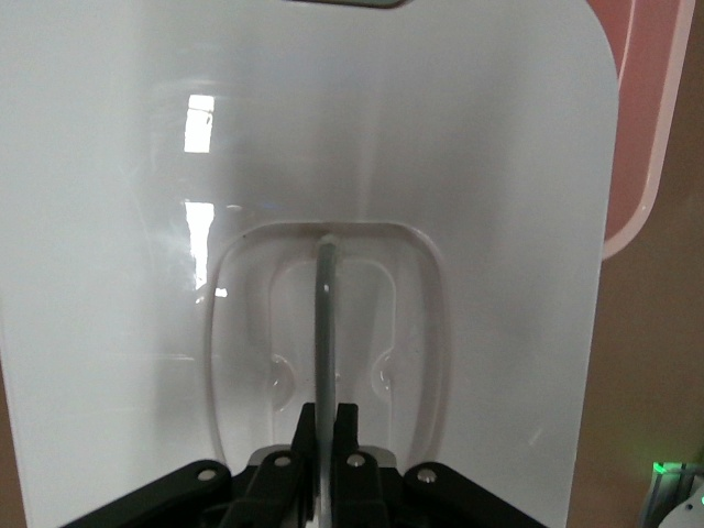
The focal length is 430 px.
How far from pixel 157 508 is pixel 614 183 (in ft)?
1.12

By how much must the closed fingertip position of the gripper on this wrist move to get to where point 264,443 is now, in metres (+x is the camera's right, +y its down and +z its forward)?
(-0.030, 0.015, 0.022)

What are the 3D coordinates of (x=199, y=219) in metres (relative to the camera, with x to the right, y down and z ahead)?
(-0.061, -0.019, 0.168)

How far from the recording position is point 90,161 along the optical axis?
0.16 metres

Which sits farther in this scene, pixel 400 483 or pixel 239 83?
pixel 239 83

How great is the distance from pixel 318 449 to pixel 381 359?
6.2 cm

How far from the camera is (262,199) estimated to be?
0.553 feet

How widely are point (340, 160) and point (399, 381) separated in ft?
0.33

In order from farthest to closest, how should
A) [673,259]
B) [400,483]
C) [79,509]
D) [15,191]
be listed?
[673,259] → [79,509] → [15,191] → [400,483]

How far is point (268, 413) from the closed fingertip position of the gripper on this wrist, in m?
0.03

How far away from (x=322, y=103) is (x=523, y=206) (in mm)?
93

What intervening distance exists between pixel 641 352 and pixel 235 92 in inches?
18.77

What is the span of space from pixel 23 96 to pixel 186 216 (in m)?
0.06

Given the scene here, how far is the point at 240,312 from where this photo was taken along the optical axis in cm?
17.6

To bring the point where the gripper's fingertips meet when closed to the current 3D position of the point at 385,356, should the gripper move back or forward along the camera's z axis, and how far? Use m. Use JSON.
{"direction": "forward", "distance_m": 0.027}

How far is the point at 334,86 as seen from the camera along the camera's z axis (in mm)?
160

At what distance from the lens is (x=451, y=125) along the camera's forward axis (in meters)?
0.17

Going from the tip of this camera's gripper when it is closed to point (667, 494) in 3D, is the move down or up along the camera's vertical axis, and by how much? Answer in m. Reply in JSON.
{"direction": "down", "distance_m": 0.205}

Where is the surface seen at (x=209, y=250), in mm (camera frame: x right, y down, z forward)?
(-58, -7, 170)

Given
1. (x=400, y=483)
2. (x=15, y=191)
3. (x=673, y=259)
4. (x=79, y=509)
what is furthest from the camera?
(x=673, y=259)

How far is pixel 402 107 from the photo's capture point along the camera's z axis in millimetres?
165

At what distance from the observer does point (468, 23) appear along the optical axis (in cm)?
15.9

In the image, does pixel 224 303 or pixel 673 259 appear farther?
pixel 673 259

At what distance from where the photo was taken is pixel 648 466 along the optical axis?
1.585 feet

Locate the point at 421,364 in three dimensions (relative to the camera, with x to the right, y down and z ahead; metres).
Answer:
(0.030, 0.043, 0.193)

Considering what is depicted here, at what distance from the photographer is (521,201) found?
18.1 centimetres
